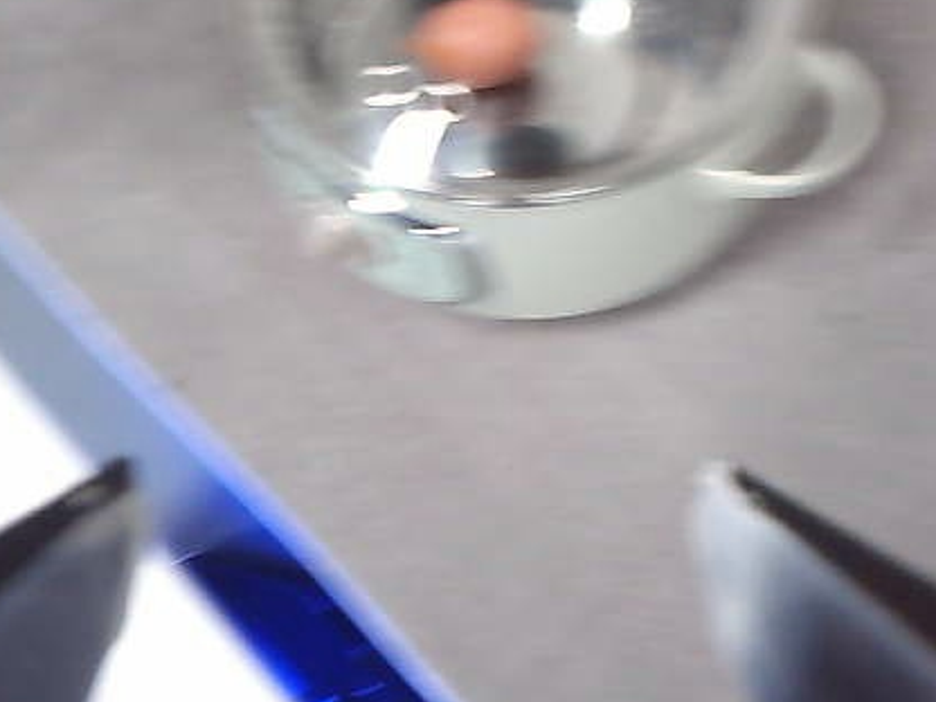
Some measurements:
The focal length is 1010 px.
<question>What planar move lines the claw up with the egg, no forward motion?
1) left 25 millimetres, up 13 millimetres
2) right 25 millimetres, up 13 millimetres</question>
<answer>2</answer>
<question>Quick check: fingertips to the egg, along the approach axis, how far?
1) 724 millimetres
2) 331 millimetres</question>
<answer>2</answer>
